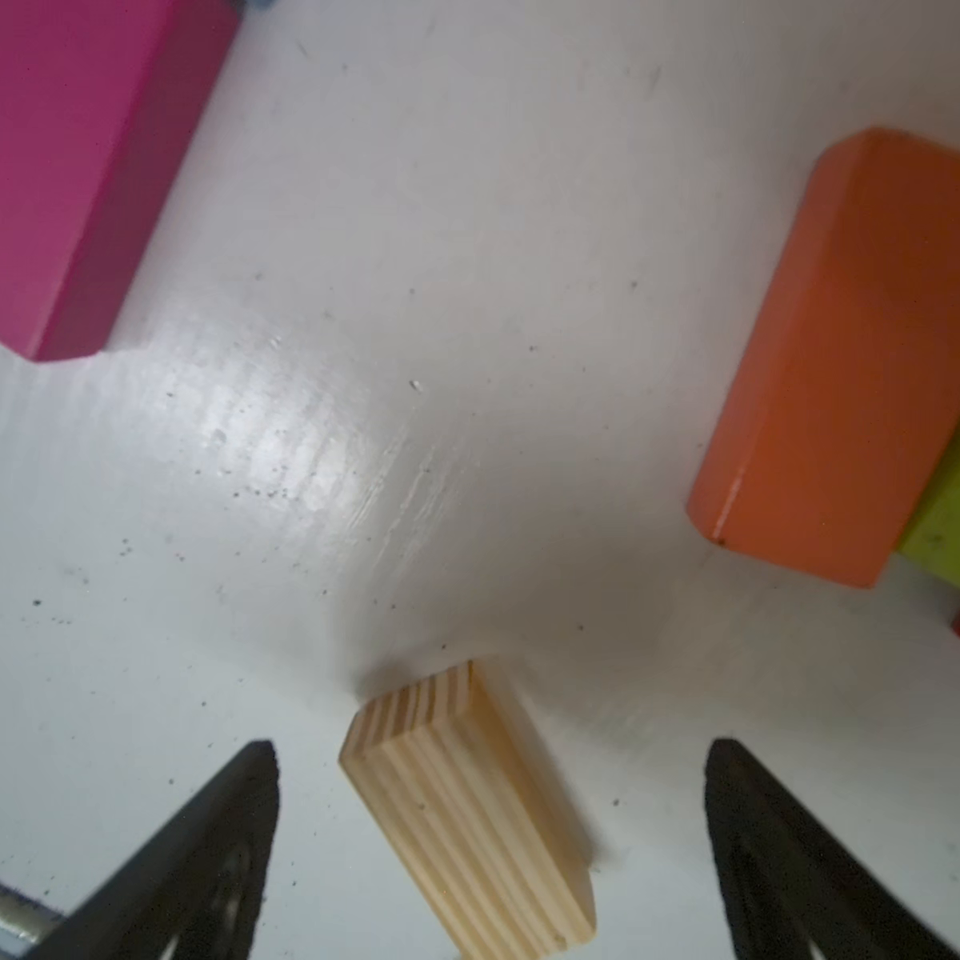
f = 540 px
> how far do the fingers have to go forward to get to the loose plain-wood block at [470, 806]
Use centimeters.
Roughly 0.7cm ahead of the tips.
